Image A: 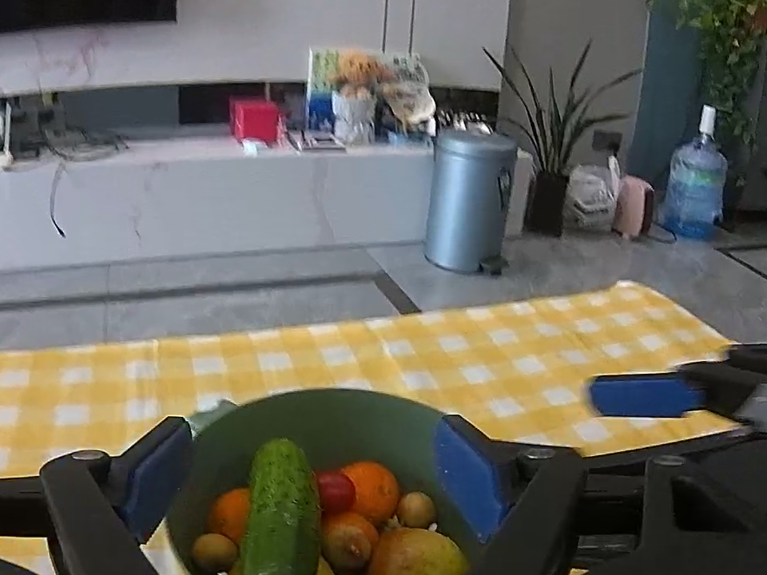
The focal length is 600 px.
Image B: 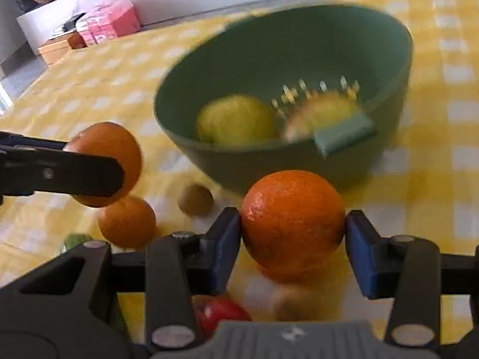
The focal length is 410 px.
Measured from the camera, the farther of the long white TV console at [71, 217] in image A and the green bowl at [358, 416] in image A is the long white TV console.
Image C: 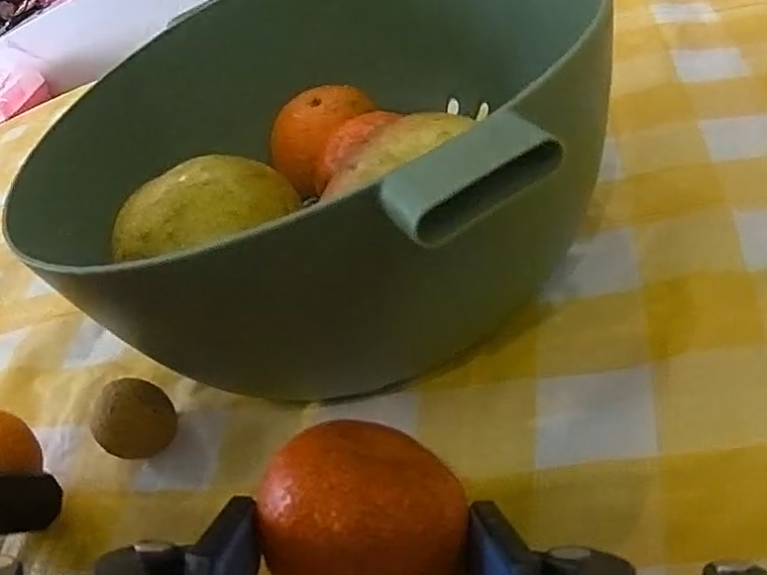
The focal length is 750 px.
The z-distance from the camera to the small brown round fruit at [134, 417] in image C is 217 mm.
